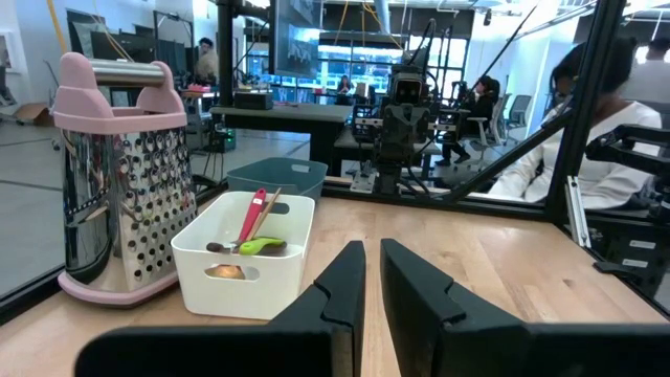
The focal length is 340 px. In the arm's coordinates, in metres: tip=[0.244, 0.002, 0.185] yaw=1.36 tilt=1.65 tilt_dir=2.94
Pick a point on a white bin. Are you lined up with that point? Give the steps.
White bin: at (254, 297)
Where the gripper would land if it went straight down: below the picture
Error right in the picture ≈ -0.085 m
Error up in the picture ≈ 0.212 m
Picture right, in the arm's axes = (cos(yaw), sin(yaw)) = (cos(1.36), sin(1.36)) = (0.209, 0.978)
Picture up, in the arm's axes = (-sin(yaw), cos(yaw)) = (-0.978, 0.209)
Move = error right * picture right + error up * picture up = -0.085 * (0.209, 0.978) + 0.212 * (-0.978, 0.209) = (-0.225, -0.039) m
Goal = tip + move = (0.244, 0.002) + (-0.225, -0.039) = (0.019, -0.037) m
Length of the move = sqrt((-0.225)^2 + (-0.039)^2) = 0.228 m
Lined up (within 0.02 m)? 0.228 >= 0.02, so no
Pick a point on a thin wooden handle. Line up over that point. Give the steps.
Thin wooden handle: at (270, 203)
Where the gripper would land if it went straight down: below the picture
Error right in the picture ≈ -0.101 m
Error up in the picture ≈ 0.366 m
Picture right, in the arm's axes = (cos(yaw), sin(yaw)) = (cos(1.36), sin(1.36)) = (0.209, 0.978)
Picture up, in the arm's axes = (-sin(yaw), cos(yaw)) = (-0.978, 0.209)
Move = error right * picture right + error up * picture up = -0.101 * (0.209, 0.978) + 0.366 * (-0.978, 0.209) = (-0.379, -0.022) m
Goal = tip + move = (0.244, 0.002) + (-0.379, -0.022) = (-0.135, -0.020) m
Length of the move = sqrt((-0.379)^2 + (-0.022)^2) = 0.380 m
Lined up before the move (within 0.02 m)? 0.380 >= 0.02, so no
